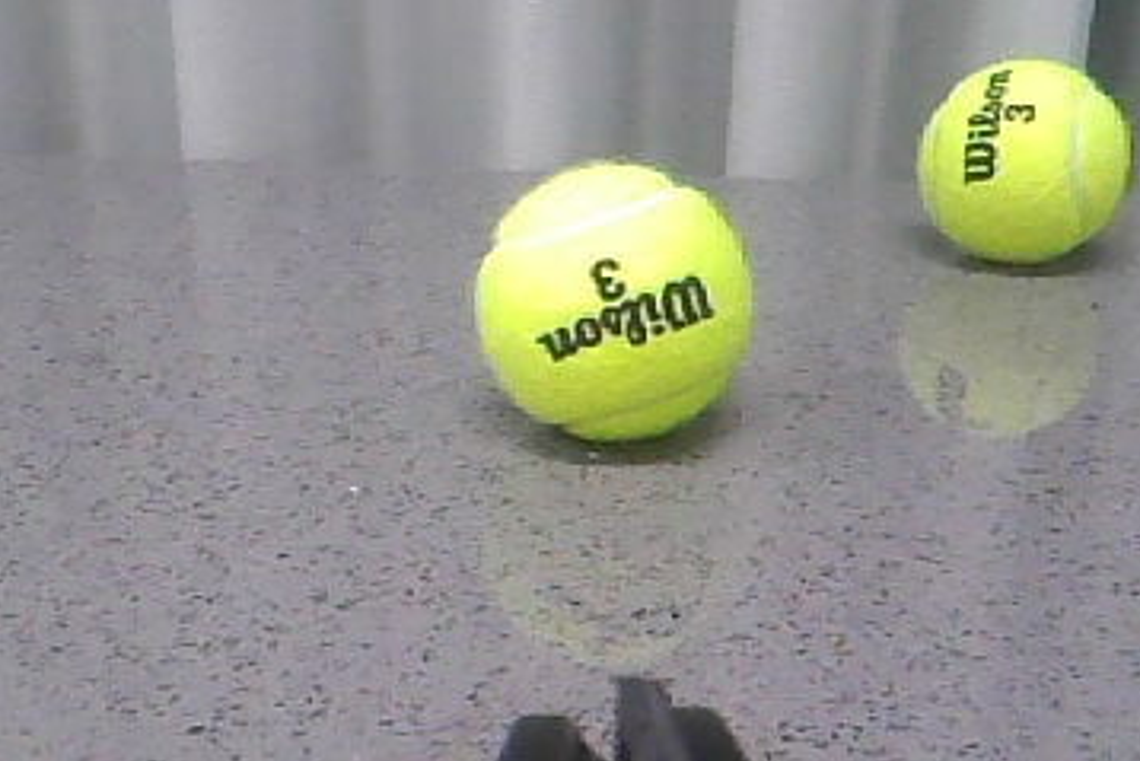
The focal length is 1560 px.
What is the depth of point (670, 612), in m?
0.313
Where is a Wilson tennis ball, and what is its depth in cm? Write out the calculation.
Position in the image: (616, 284)
Opposite edges: (560, 429), (668, 177)
Apparent span = sqrt((668 - 560)**2 + (429 - 177)**2) = 274 px
Physical span ~ 6.5 cm
Distance from the camera = focal length * physical span / apparent span = 1560 * 6.5 / 274 = 37.0 cm
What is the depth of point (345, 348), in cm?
45.3
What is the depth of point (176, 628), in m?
0.305
